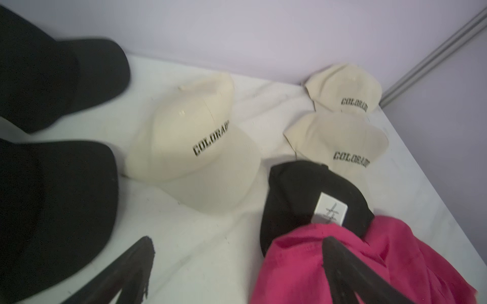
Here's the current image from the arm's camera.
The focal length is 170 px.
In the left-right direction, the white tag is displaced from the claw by 14 centimeters right.
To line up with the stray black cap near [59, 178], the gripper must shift left.
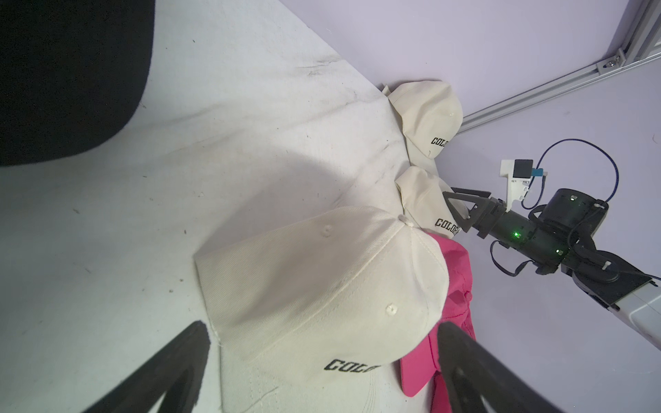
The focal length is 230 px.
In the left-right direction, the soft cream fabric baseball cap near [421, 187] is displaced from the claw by 19 centimeters right.
